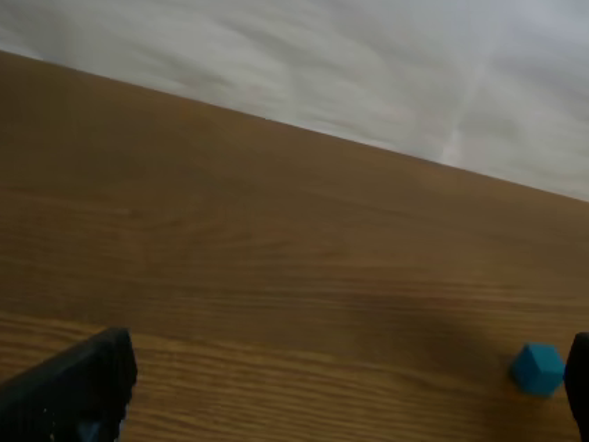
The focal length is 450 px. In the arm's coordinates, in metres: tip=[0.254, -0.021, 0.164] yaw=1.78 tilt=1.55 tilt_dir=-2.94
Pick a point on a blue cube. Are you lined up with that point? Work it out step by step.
Blue cube: pixel (536, 367)
Spot straight below the gripper: below the image
Offset right in the image ≈ 0.187 m
Offset up in the image ≈ 0.176 m
Image right, in the arm's axes = (cos(yaw), sin(yaw)) = (cos(1.78), sin(1.78)) = (-0.208, 0.978)
Image up, in the arm's axes = (-sin(yaw), cos(yaw)) = (-0.978, -0.208)
Move = offset right × image right + offset up × image up = 0.187 × (-0.208, 0.978) + 0.176 × (-0.978, -0.208) = (-0.211, 0.146) m
Target = tip + move = (0.254, -0.021) + (-0.211, 0.146) = (0.043, 0.125) m
Length of the move = √((-0.211)² + 0.146²) = 0.257 m
Lined up (within 0.02 m)? 0.257 ≥ 0.02, so no
